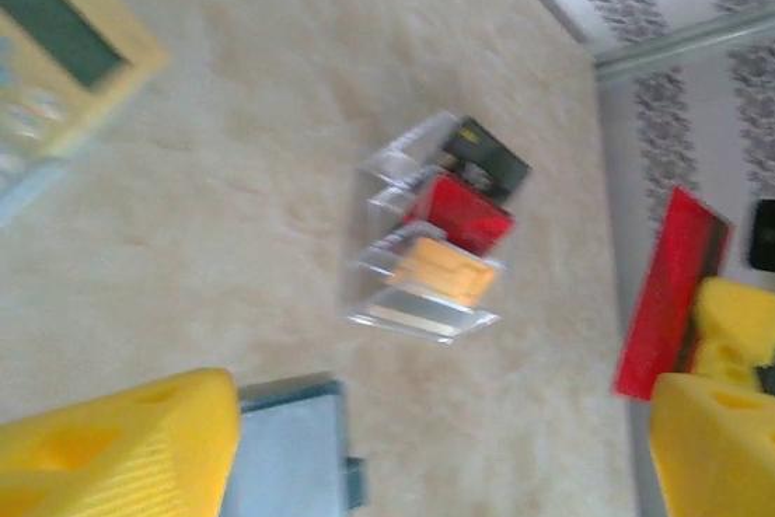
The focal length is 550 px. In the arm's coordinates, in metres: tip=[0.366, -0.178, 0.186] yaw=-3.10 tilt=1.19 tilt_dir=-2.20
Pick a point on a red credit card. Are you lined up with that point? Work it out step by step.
Red credit card: pixel (673, 292)
Where the gripper would land if lowered vertically: (15, 397)
Error right in the picture ≈ 0.154 m
Error up in the picture ≈ 0.043 m
Picture right, in the arm's axes = (cos(yaw), sin(yaw)) = (cos(-3.10), sin(-3.10)) = (-0.999, -0.042)
Picture up, in the arm's axes = (-sin(yaw), cos(yaw)) = (0.042, -0.999)
Move = error right × picture right + error up × picture up = 0.154 × (-0.999, -0.042) + 0.043 × (0.042, -0.999) = (-0.152, -0.049) m
Goal = tip + move = (0.366, -0.178) + (-0.152, -0.049) = (0.214, -0.227) m
Distance to move = √((-0.152)² + (-0.049)²) = 0.160 m
Lined up (within 0.02 m)? 0.160 ≥ 0.02, so no
